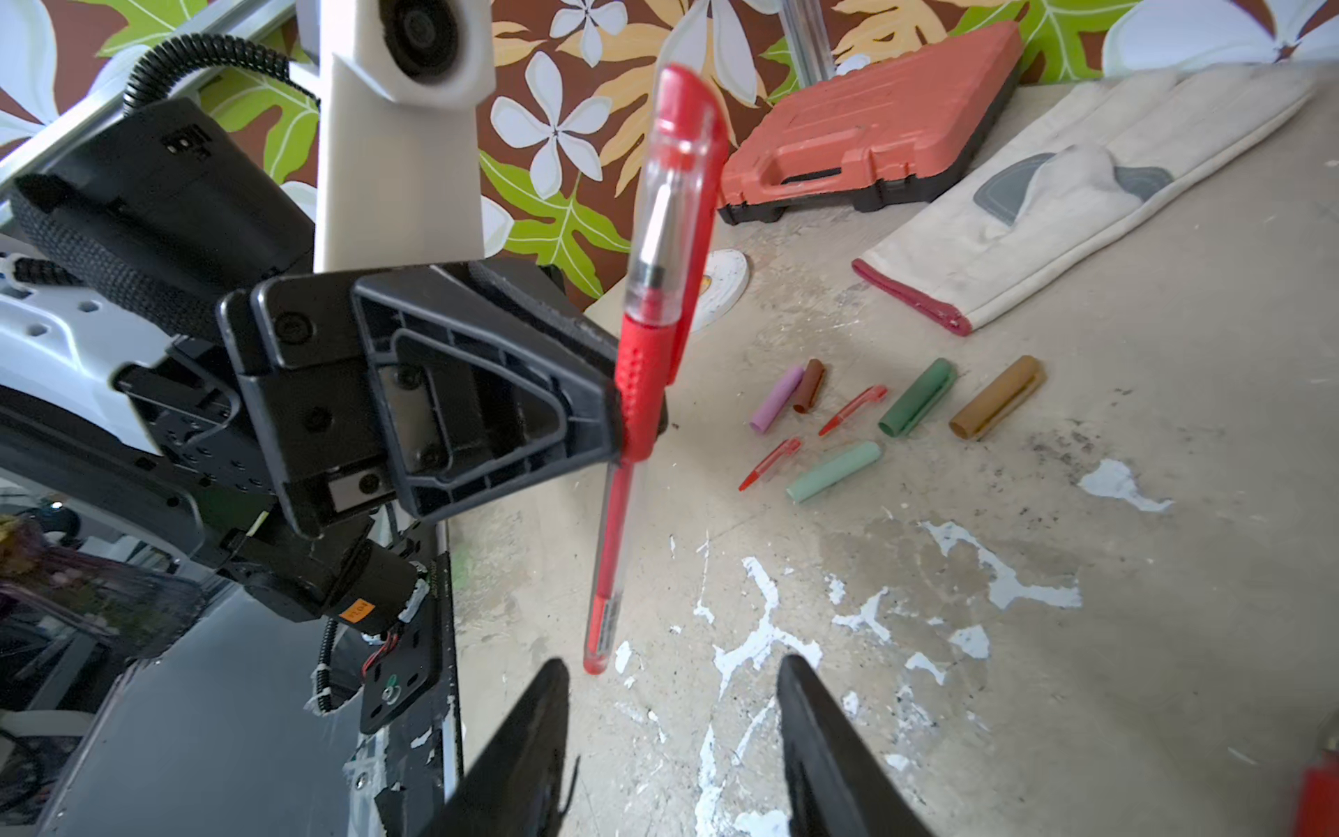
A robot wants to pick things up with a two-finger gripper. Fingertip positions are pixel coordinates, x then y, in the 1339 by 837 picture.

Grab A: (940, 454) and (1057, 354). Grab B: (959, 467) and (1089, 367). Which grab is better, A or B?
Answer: A

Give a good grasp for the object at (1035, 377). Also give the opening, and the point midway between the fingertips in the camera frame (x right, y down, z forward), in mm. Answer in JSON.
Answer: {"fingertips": [[969, 389], [1033, 421]], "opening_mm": 38, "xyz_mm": [189, -7, 267]}

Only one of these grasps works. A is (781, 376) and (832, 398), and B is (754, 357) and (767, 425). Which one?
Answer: A

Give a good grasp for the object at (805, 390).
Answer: [[751, 443], [815, 356]]

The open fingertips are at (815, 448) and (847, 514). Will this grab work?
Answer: Yes

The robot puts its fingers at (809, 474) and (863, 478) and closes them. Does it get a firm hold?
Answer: No

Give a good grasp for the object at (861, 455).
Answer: [[824, 457], [848, 497]]

